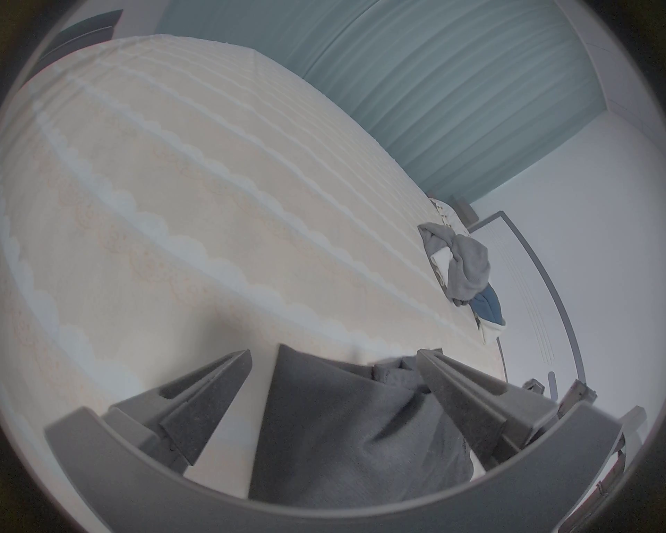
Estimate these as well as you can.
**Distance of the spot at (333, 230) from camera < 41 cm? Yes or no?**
Yes.

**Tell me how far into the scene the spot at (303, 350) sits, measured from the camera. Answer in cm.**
Close to 10.9 cm.

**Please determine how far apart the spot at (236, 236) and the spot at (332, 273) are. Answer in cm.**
That's roughly 8.5 cm.

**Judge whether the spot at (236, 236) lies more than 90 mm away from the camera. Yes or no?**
Yes.

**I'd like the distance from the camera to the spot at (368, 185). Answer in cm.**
34.7 cm or so.

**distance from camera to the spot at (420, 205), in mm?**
689 mm or so.

